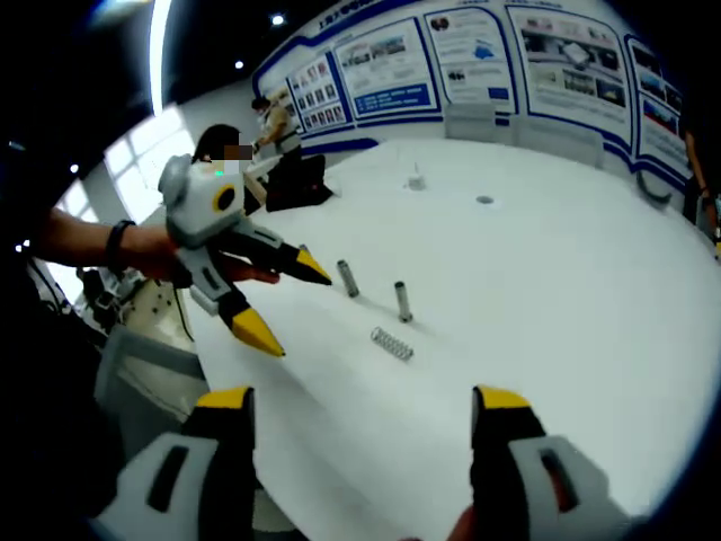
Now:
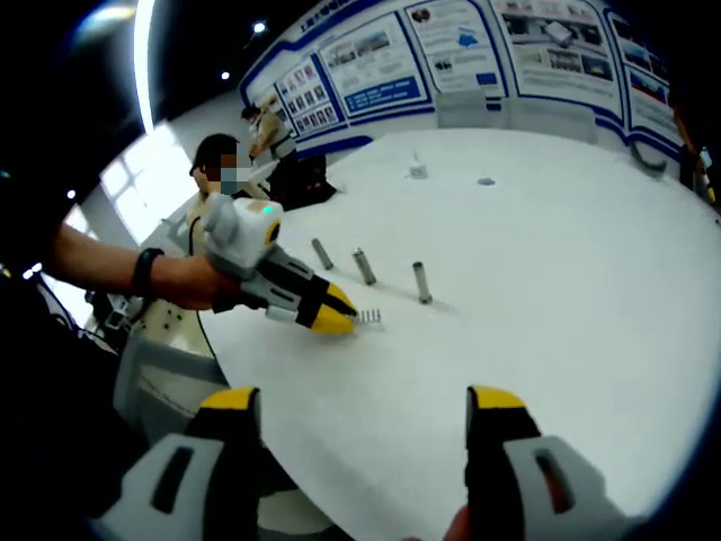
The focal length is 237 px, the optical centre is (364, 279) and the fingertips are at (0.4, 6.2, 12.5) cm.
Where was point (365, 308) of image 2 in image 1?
[346, 319]
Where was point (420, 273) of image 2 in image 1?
[402, 292]
